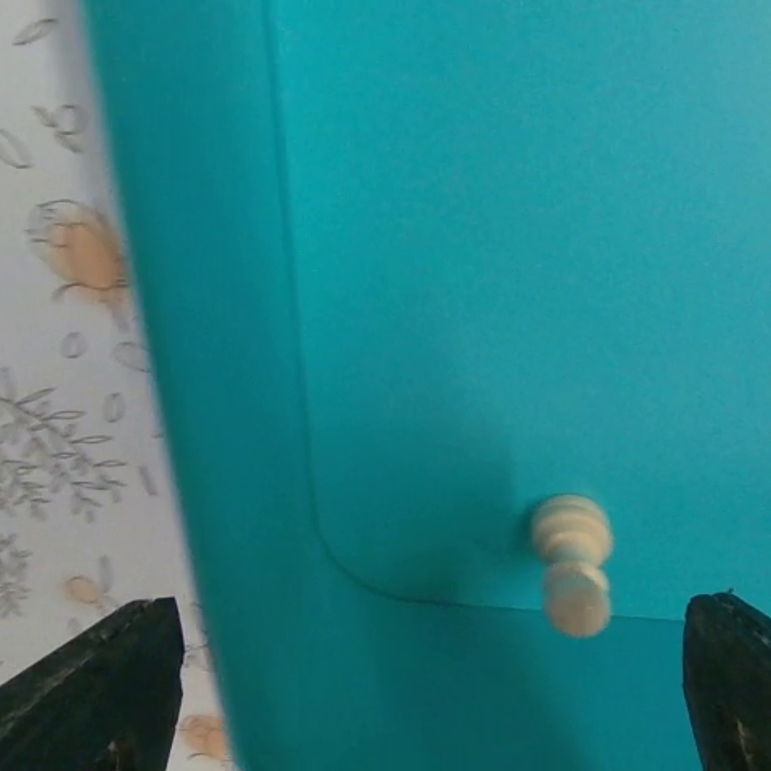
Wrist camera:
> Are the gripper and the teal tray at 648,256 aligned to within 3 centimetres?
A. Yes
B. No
B
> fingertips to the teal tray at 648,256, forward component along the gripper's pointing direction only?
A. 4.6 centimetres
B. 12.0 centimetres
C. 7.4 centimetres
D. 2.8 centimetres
A
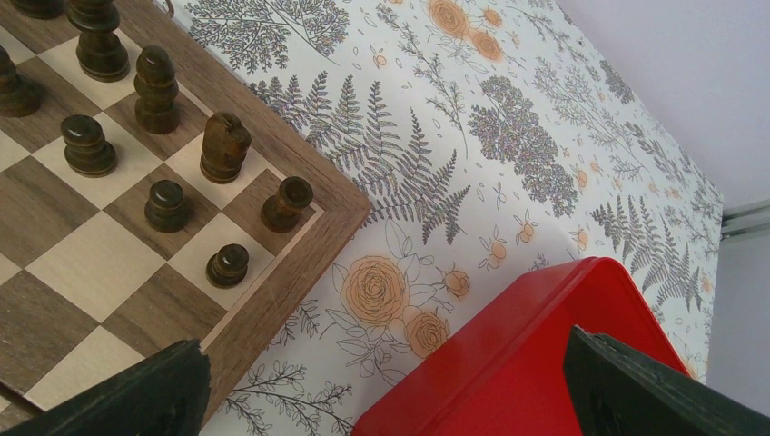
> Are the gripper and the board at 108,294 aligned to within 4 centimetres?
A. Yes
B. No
B
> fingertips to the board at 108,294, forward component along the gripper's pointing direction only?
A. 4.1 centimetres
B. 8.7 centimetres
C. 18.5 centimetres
A
